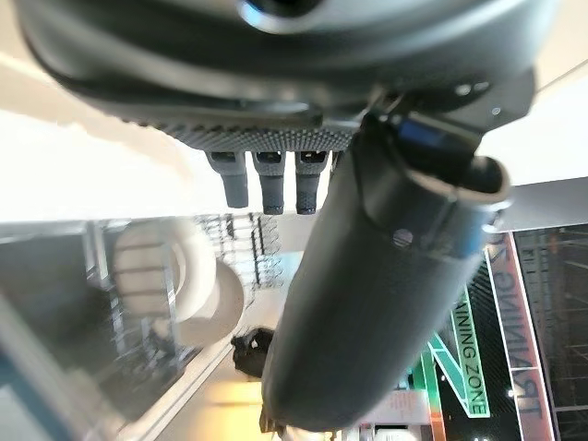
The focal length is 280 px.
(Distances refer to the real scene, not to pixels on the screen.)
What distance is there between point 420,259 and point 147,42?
0.188 feet

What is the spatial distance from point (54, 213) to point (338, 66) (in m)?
0.15

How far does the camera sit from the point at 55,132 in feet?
0.46

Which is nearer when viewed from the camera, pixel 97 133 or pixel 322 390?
pixel 322 390

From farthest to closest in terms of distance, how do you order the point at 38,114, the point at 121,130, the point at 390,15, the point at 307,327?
the point at 121,130
the point at 38,114
the point at 307,327
the point at 390,15

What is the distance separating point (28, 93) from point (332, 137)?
145 mm

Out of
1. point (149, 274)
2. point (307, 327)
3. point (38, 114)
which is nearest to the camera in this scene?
point (307, 327)

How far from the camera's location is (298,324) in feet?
0.23

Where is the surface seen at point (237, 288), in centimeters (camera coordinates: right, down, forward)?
(-13.6, 16.5, 67.3)

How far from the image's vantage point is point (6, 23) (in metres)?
0.12

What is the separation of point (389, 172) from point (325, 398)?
61 millimetres

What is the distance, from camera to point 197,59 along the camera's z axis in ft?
0.15

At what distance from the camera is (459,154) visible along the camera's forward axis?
0.05 m

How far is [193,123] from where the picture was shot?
6.3cm

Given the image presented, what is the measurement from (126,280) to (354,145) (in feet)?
1.85

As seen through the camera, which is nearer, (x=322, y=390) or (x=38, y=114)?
(x=322, y=390)

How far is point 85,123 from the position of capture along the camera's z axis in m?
0.16

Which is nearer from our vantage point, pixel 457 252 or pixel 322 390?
pixel 457 252

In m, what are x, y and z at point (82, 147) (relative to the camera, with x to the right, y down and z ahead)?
(-0.109, -0.038, 0.152)

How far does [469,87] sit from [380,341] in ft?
0.17

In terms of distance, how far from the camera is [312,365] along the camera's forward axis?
0.07m

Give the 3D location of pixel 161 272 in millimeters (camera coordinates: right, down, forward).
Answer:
(-230, 92, 493)

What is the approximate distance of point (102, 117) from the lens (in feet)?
0.54
